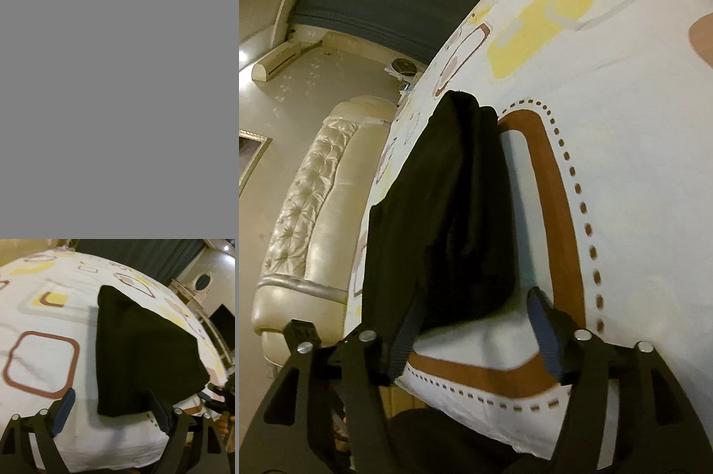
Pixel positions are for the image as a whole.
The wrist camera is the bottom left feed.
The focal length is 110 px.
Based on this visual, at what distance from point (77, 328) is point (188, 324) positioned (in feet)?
2.243

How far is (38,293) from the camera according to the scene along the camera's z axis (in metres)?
0.197

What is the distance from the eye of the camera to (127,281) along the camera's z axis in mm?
522

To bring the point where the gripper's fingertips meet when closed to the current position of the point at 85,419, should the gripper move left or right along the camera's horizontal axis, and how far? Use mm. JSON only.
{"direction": "left", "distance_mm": 29}

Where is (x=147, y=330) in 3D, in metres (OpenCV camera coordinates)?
(0.052, -0.046, 0.185)

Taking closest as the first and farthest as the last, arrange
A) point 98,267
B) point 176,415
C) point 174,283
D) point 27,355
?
1. point 176,415
2. point 27,355
3. point 98,267
4. point 174,283

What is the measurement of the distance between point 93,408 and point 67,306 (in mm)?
209

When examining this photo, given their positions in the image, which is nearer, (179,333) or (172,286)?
(179,333)

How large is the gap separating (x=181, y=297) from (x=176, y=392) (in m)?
2.835

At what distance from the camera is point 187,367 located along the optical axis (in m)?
0.203

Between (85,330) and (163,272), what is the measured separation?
10.980 feet

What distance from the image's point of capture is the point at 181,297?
2.066m

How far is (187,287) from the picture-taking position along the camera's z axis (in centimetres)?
214.1

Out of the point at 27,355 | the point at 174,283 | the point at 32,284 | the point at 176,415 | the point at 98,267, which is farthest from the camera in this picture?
the point at 174,283

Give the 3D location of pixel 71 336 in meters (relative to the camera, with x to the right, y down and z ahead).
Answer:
(-0.075, -0.034, 0.169)

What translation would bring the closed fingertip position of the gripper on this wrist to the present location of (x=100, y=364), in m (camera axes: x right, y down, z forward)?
(-0.012, -0.028, 0.000)

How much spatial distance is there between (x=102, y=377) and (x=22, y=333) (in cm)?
15.2

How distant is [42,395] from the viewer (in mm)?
104

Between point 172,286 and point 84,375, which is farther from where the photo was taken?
point 172,286

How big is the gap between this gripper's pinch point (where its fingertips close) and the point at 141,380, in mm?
42

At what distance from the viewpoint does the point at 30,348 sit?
126 millimetres

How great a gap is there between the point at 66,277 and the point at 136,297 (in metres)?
0.280

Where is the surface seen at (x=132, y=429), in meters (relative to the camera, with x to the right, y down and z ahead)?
(0.022, 0.100, 0.128)

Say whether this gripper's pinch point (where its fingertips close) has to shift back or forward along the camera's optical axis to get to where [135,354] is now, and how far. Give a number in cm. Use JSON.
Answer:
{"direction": "forward", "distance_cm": 2.4}

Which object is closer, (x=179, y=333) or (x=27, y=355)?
(x=27, y=355)

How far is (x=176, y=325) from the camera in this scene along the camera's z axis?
253 millimetres

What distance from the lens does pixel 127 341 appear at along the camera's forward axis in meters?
0.154
